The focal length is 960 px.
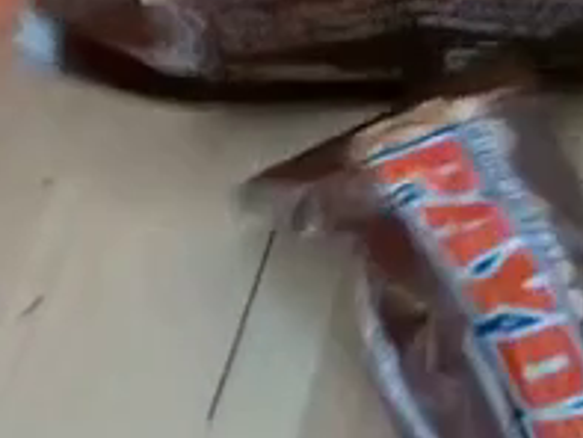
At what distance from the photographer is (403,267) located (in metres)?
0.109

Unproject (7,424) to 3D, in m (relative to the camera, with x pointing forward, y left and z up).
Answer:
(0.129, 0.036, -0.027)

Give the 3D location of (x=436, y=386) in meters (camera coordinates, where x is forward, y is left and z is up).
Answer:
(0.103, -0.016, -0.018)

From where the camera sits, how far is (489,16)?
5.05 inches

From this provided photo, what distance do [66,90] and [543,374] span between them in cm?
8.7

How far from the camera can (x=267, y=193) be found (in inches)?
5.17

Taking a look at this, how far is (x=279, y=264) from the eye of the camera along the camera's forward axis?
0.444ft

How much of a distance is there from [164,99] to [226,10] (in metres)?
0.016

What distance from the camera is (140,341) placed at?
132 mm

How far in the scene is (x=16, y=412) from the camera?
130 millimetres

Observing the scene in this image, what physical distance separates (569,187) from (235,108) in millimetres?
55

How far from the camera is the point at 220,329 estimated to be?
13.2 centimetres

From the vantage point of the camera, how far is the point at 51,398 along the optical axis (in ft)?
0.427

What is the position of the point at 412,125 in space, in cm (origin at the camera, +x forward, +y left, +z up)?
(11.7, -1.5, 1.1)

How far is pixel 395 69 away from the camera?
5.18 inches
